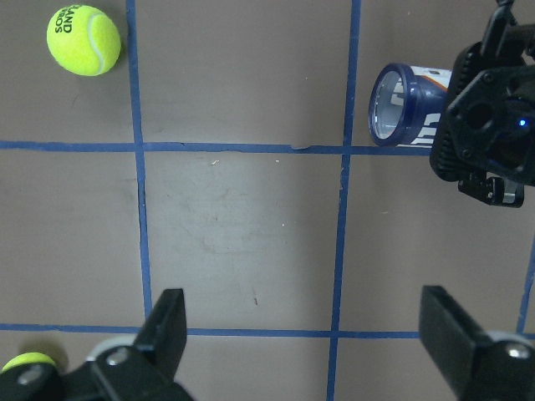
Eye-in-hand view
Would a 30 centimeters advance of the TCP along its approach vector fall short of the can? Write 1 for yes and 0 for no. -> 0
so is the can left of the tool tip or what
Write 1 for yes and 0 for no. -> 0
